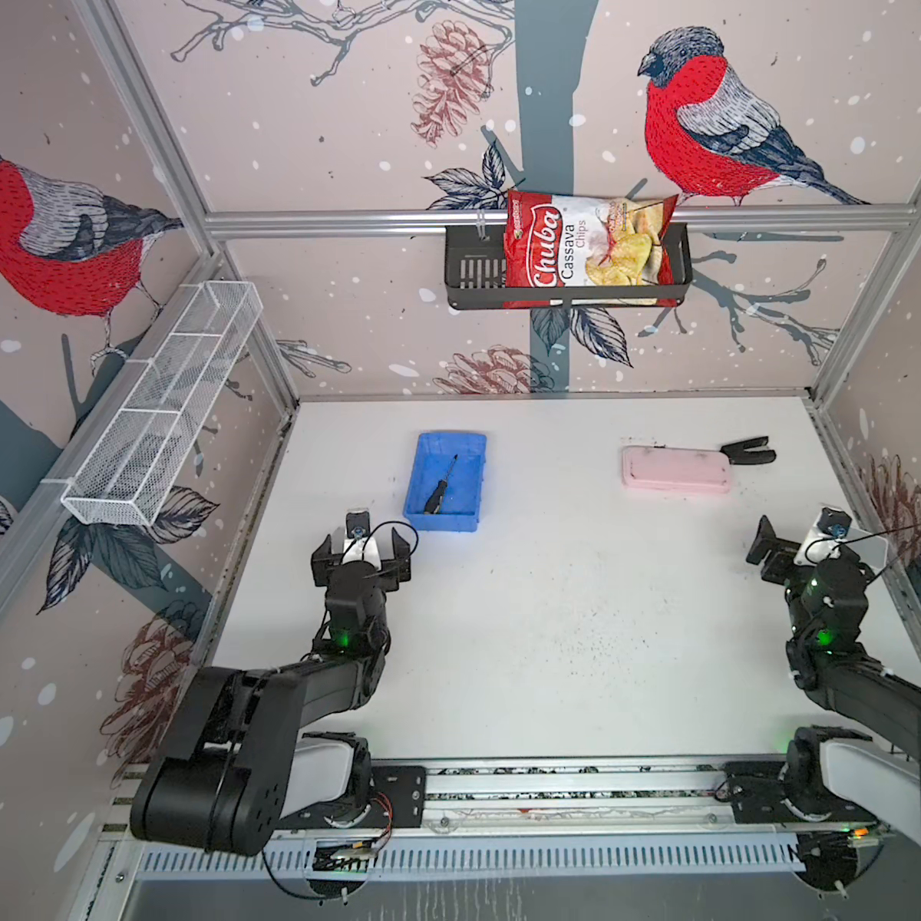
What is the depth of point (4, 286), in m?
0.617
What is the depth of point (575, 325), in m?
1.150
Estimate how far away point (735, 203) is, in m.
0.961
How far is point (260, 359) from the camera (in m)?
1.155
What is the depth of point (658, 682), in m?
0.853
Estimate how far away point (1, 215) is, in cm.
61.0
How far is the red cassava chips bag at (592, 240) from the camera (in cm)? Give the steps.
Endpoints: (592, 194), (592, 286)
True size ≈ 13.7 cm
Size in the image = 286 - 194 = 92 px
Focal length ≈ 560 px
Distance from the camera = focal length · true size / size in the image = 560 · 13.7 / 92 = 83.4 cm
